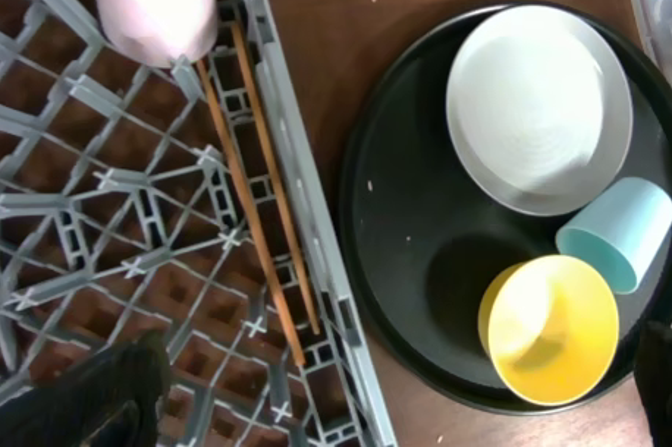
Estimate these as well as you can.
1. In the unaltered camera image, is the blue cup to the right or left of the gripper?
Right
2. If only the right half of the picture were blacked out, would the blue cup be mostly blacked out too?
Yes
